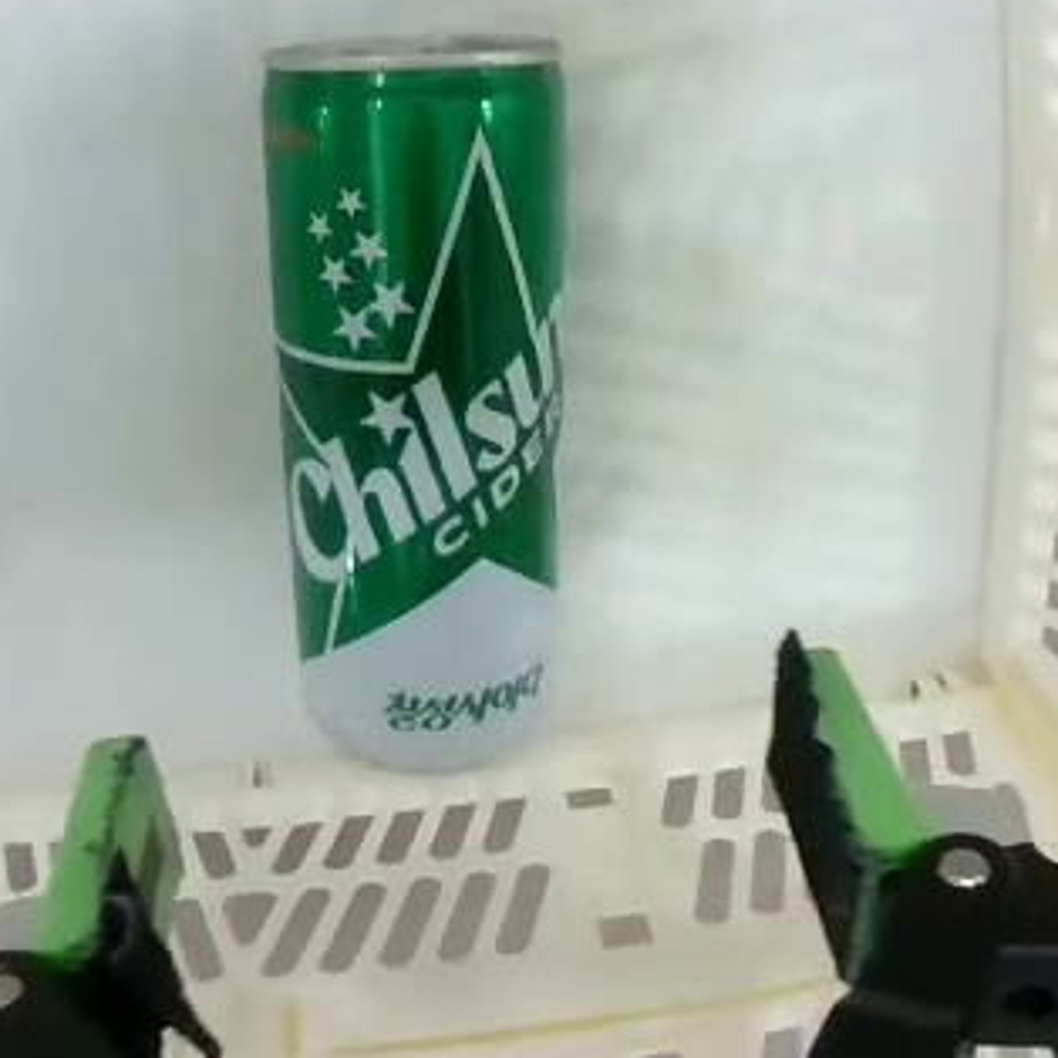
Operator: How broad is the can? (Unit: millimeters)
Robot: 49 millimeters
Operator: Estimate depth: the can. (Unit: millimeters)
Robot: 186 millimeters
